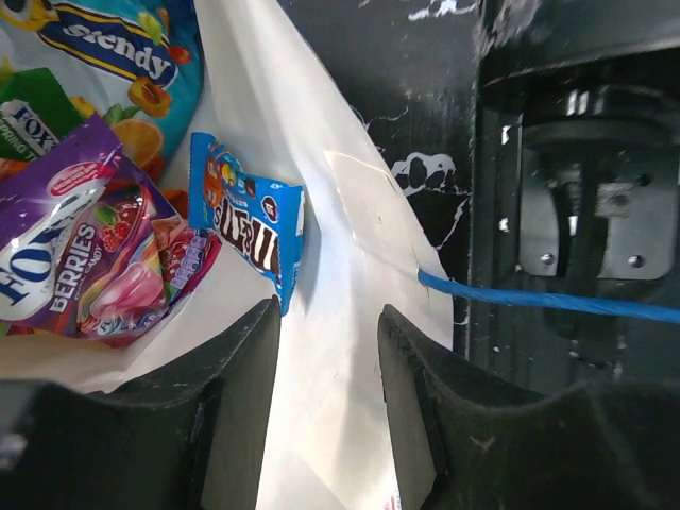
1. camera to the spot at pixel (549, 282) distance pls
From where the picture was taken, the spot at pixel (549, 282) is about 22.4 cm away.
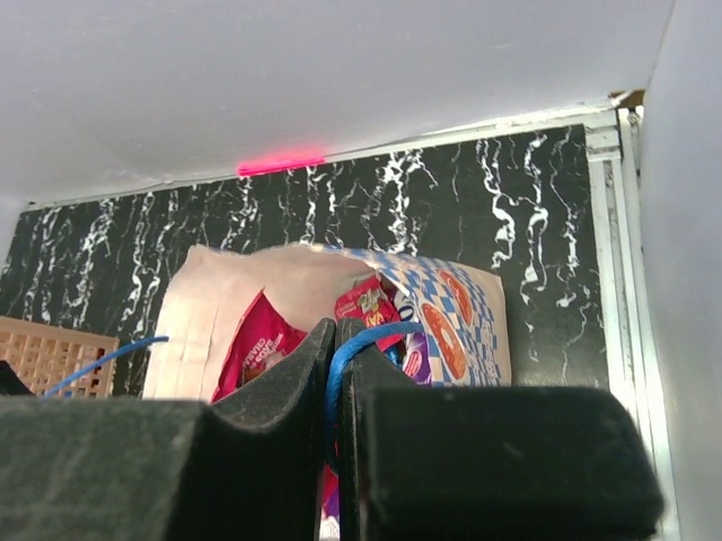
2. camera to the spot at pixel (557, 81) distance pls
From where the picture was taken, the spot at pixel (557, 81) is about 53.5 cm away.
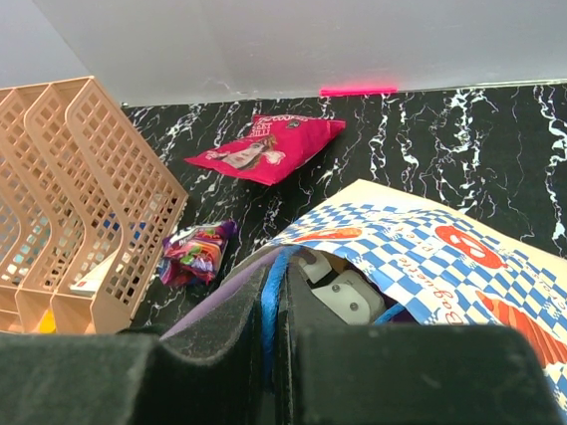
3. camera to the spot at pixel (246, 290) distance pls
From where the picture was taken, the spot at pixel (246, 290) is about 11.2 cm away.
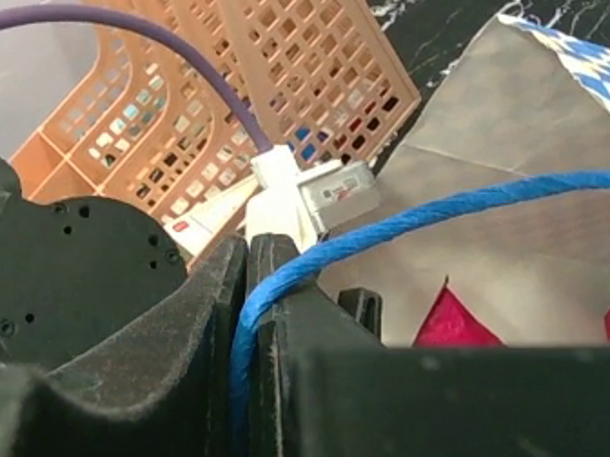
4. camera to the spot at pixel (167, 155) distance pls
From where the picture was taken, the spot at pixel (167, 155) is about 71.2 cm away.
